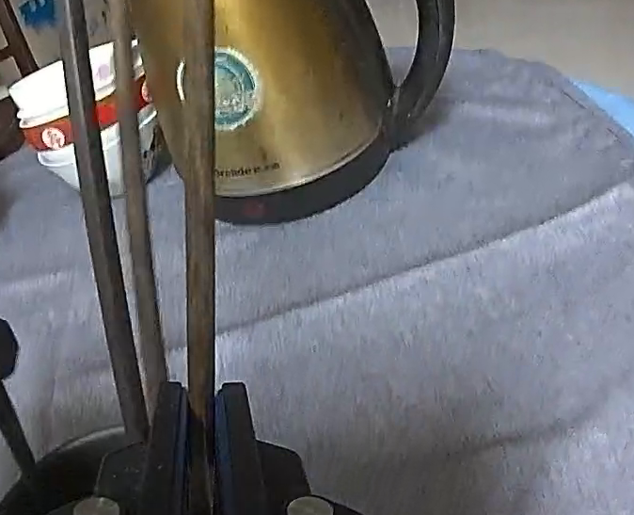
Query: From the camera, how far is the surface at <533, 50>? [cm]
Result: 178 centimeters
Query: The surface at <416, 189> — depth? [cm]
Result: 37 centimeters
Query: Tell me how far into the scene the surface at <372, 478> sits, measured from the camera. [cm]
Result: 23 centimeters
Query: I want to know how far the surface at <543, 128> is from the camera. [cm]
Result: 38 centimeters
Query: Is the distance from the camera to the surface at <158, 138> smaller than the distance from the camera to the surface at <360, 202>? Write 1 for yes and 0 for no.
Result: 0
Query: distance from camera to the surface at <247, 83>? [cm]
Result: 31 centimeters
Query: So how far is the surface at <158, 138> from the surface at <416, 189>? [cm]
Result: 21 centimeters
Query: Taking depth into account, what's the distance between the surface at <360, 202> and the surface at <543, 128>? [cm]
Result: 14 centimeters
